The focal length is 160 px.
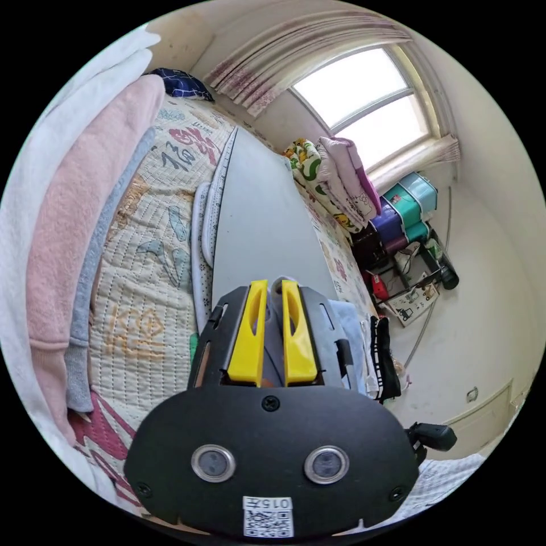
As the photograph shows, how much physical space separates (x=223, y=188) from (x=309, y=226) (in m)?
0.495

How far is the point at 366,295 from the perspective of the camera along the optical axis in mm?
1256

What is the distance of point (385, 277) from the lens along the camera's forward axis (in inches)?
91.63

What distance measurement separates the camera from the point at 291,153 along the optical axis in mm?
1271

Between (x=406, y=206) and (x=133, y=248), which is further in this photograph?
(x=406, y=206)

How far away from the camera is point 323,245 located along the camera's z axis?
828mm

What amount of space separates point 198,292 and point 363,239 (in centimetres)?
212.9

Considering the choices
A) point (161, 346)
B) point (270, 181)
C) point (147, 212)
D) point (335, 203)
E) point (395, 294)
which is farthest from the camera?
point (395, 294)

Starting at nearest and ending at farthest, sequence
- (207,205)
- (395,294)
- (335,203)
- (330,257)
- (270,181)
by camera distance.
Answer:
1. (207,205)
2. (270,181)
3. (330,257)
4. (335,203)
5. (395,294)

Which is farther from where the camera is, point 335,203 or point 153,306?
point 335,203

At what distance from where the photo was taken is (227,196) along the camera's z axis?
0.364 metres

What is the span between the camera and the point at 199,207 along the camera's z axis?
303 millimetres

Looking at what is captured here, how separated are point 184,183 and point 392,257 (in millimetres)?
2683

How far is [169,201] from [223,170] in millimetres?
247

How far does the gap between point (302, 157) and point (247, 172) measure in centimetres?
95.6

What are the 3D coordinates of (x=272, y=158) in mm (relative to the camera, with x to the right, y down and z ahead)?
(-12, -861, 959)

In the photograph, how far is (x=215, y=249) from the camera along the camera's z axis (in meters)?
0.269

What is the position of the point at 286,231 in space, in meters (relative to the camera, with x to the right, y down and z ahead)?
(0.044, -0.155, 0.519)

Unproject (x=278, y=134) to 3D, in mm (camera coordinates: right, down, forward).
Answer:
(50, -1591, 1340)

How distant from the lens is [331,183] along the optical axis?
113.6cm

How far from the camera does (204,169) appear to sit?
372 millimetres

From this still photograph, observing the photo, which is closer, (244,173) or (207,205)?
(207,205)

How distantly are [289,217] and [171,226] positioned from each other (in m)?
0.464
